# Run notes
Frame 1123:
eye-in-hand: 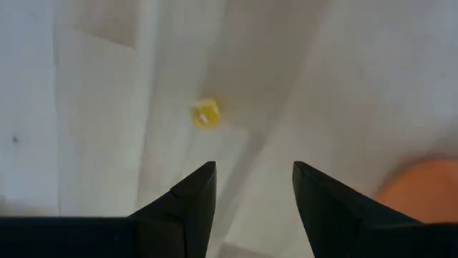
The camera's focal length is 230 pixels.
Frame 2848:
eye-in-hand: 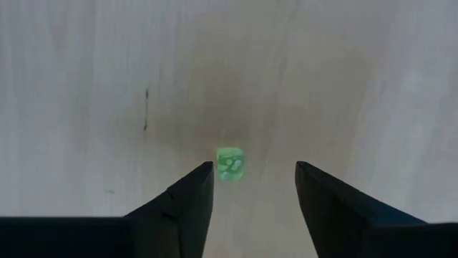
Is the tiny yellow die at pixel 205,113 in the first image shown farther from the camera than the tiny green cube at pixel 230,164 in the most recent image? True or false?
True.
